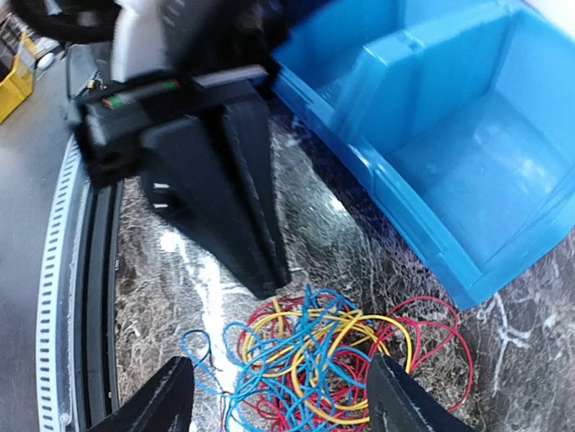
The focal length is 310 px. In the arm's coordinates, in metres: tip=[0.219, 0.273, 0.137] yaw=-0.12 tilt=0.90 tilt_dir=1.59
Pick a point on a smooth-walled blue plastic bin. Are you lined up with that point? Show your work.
Smooth-walled blue plastic bin: pixel (442, 101)
Going straight down, the gripper lands at: (309, 363)
Error right in the image ≈ 0.132 m
Error up in the image ≈ 0.200 m
Image right, in the arm's axes = (cos(yaw), sin(yaw)) = (cos(-0.12), sin(-0.12)) = (0.993, -0.120)
Image up, in the arm's axes = (-sin(yaw), cos(yaw)) = (0.120, 0.993)
Move = error right * image right + error up * image up = 0.132 * (0.993, -0.120) + 0.200 * (0.120, 0.993) = (0.155, 0.183) m
Goal = tip + move = (0.219, 0.273) + (0.155, 0.183) = (0.374, 0.456) m
Length of the move = sqrt(0.155^2 + 0.183^2) = 0.240 m
Lined up (within 0.02 m)? 0.240 >= 0.02, so no
